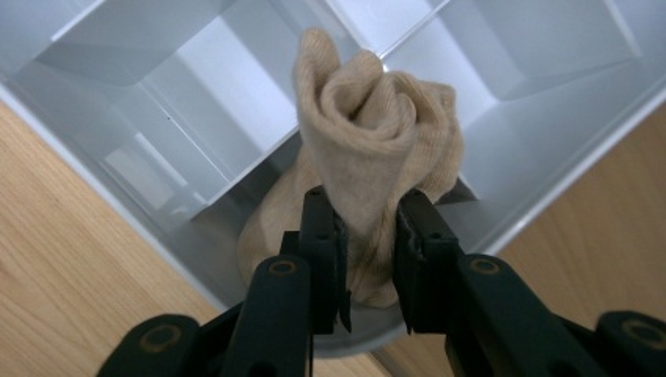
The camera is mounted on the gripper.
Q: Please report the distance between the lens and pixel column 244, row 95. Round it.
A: 0.16 meters
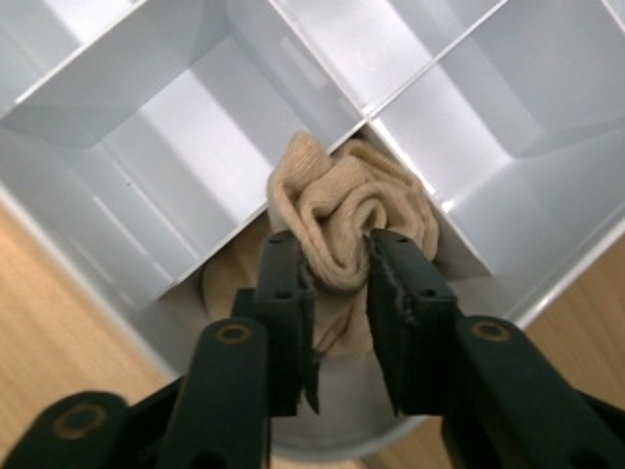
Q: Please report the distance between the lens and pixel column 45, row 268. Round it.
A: 0.16 meters
